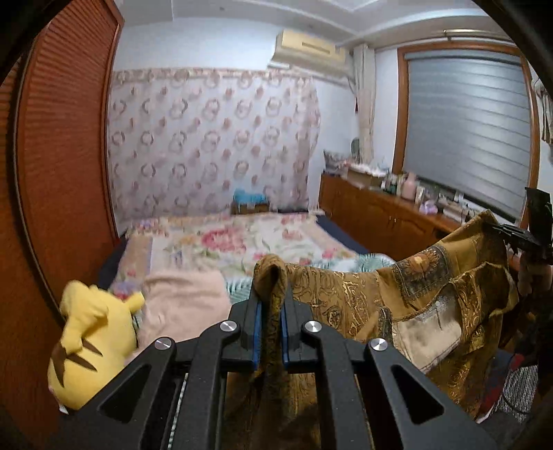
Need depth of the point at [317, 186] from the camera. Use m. Close to 2.48 m.
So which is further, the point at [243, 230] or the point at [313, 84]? Farther: the point at [313, 84]
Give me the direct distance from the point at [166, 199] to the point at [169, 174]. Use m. It's about 0.25 m.
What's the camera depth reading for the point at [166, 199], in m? The depth is 1.90 m.
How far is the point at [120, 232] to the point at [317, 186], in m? Straight line: 2.29 m.
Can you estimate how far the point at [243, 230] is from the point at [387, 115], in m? Around 1.92 m.
